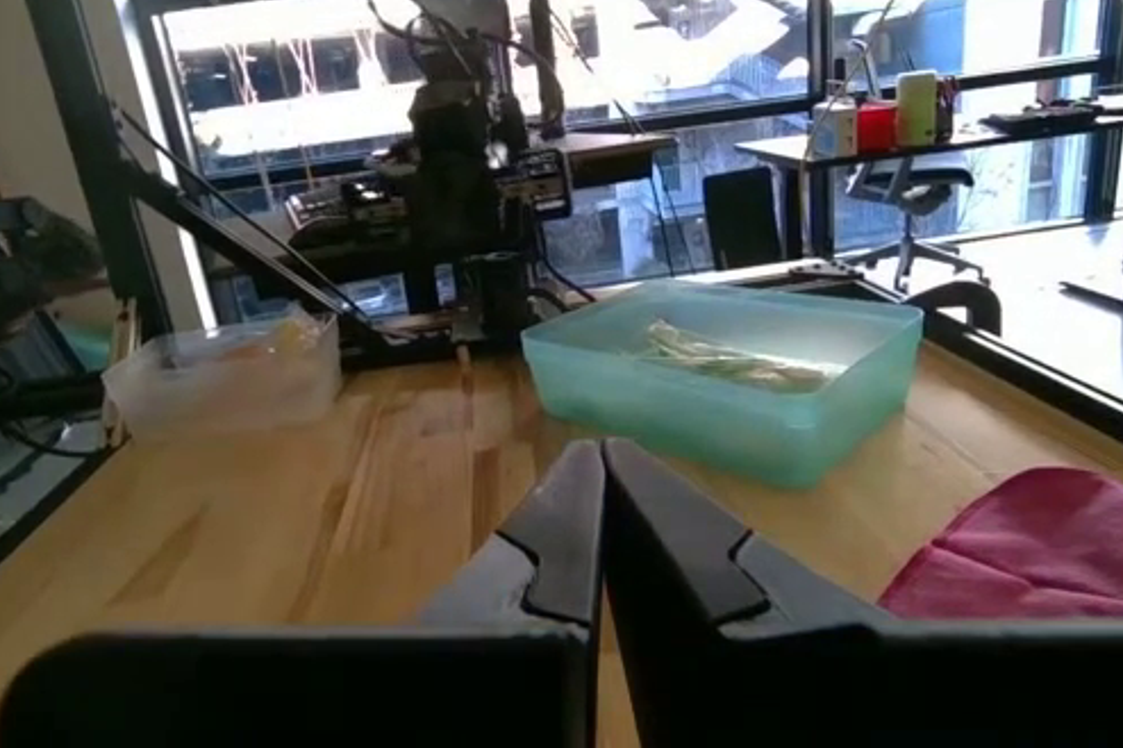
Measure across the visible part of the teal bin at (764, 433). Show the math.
Actual span ≈ 27.6 cm
Opposite edges: (528, 360), (902, 403)
Span in pixels = √((902 - 528)² + (403 - 360)²) = 376 px
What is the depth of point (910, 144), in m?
2.287
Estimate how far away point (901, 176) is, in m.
3.227
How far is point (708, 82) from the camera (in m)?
3.543
